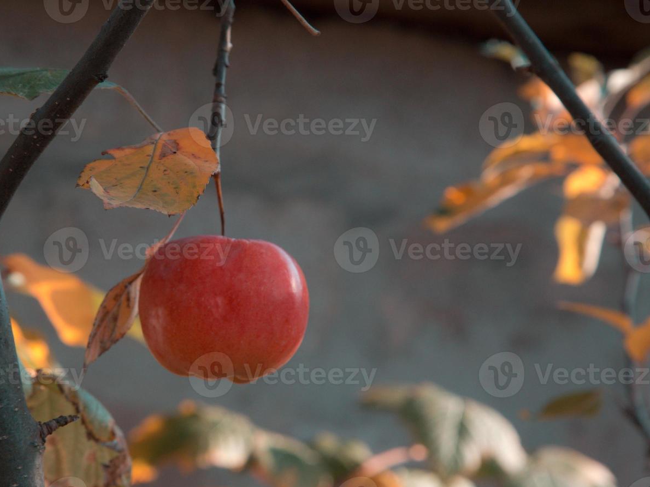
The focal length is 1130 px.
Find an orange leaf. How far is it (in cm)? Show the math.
Position in the image: (119, 307)
Edges: (85, 368), (183, 213)
Size in the image = √((183 − 85)² + (368 − 213)²) = 183 px
Physical size ≈ 7.8 cm
Distance = focal length × physical size ÷ size in the image = 1130 × 7.8 ÷ 183 = 48.2 cm
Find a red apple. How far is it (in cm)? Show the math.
Position in the image: (223, 307)
Edges: (140, 301), (307, 312)
Size in the image = √((307 − 140)² + (312 − 301)²) = 167 px
Physical size ≈ 7.1 cm
Distance = focal length × physical size ÷ size in the image = 1130 × 7.1 ÷ 167 = 48.0 cm
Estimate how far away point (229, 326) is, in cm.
47.4
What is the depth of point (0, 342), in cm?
41.0
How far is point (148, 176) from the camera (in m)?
0.408
